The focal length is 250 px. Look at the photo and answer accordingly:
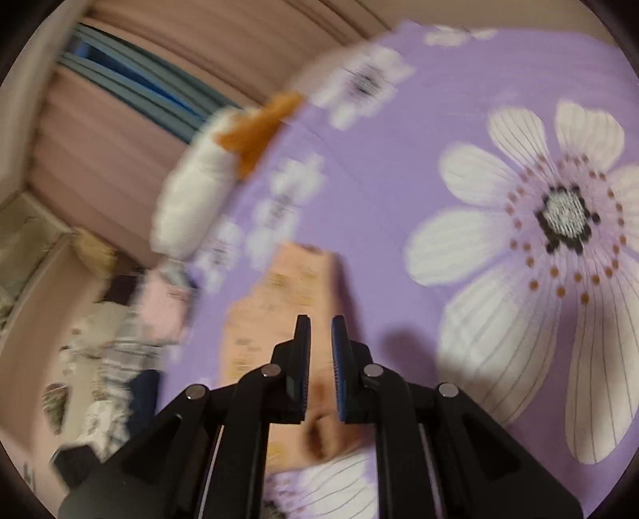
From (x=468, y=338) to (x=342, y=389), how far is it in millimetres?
89

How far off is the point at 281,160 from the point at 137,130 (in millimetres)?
1235

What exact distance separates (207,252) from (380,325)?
67.0 cm

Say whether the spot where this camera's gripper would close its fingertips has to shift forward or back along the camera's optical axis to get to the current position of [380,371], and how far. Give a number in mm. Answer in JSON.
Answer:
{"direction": "back", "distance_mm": 51}

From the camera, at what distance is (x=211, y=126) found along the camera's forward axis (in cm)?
56.0

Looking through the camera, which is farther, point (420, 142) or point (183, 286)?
point (183, 286)

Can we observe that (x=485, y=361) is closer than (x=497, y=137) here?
Yes

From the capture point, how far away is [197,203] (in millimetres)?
603

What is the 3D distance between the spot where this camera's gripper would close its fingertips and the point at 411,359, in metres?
0.064

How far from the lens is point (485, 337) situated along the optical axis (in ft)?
0.364

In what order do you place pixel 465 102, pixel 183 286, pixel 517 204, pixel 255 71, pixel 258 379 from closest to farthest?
pixel 258 379 < pixel 517 204 < pixel 465 102 < pixel 183 286 < pixel 255 71

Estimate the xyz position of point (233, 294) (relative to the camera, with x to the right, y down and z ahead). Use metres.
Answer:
(-0.168, 0.065, 0.455)

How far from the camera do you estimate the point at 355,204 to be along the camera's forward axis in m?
0.276

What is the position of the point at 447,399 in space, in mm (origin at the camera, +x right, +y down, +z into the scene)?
(41, 44, 62)

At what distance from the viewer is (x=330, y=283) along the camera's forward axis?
21.1 cm

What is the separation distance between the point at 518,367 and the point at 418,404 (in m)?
0.076

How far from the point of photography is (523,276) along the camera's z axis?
0.349ft

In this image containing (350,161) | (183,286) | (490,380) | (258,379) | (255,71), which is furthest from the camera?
(255,71)

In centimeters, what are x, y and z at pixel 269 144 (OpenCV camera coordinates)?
(-13.3, -31.0, 58.8)

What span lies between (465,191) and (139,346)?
1407 millimetres

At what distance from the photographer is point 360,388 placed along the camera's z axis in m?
0.076

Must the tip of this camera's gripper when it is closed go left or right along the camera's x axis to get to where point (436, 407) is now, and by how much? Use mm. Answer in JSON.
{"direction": "right", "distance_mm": 36}

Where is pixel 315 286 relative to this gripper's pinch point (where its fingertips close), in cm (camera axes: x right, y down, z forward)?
(-0.5, -1.5, 8.7)

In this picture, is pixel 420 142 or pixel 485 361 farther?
pixel 420 142

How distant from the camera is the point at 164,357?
79.7 centimetres

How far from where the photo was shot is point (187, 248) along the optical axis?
71.5 centimetres

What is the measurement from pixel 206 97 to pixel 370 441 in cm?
148.4
